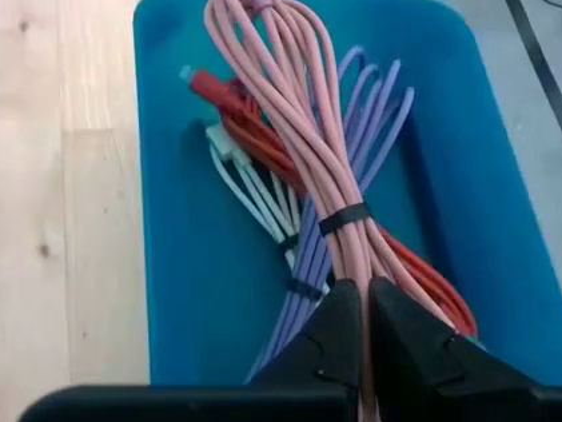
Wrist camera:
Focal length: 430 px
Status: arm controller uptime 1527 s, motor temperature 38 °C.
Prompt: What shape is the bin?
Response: It looks roughly rectangular with rounded corners.

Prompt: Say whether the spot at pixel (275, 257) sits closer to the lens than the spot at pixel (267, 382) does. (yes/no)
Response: no

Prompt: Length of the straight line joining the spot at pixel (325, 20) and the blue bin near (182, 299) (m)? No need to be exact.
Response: 0.12 meters

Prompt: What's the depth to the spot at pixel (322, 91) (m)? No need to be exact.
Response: 0.12 meters

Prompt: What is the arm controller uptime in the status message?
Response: 1527 s

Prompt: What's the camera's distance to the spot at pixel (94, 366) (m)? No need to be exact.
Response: 0.17 meters

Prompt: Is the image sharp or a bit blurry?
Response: The image is a bit soft and blurry.

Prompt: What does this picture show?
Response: A black gripper is holding a pink cable bundle over a blue bin that also contains purple, white and red cables.

